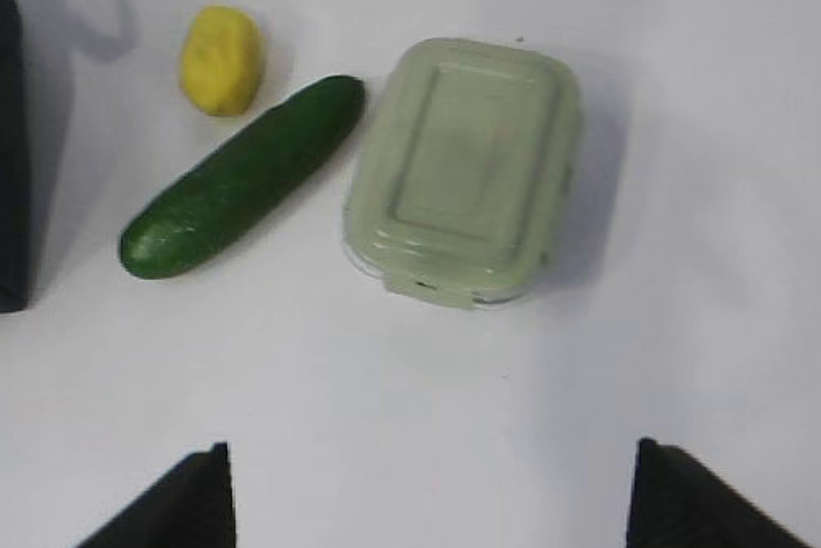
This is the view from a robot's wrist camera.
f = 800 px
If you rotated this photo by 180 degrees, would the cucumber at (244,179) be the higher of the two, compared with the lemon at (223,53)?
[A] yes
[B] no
[A] yes

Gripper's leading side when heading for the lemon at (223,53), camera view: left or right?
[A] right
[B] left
[B] left

